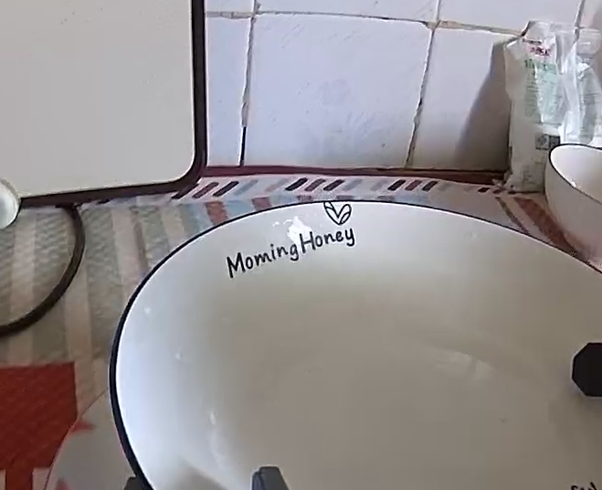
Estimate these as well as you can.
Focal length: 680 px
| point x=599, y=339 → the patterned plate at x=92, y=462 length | 7.5 inches |
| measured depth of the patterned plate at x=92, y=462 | 9.3 inches |
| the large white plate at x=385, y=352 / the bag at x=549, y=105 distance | 16.1 inches |
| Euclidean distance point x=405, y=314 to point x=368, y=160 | 14.0 inches |
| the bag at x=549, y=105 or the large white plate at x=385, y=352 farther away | the bag |
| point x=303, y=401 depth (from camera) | 8.0 inches |
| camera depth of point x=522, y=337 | 9.2 inches |
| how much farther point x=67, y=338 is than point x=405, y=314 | 4.5 inches |
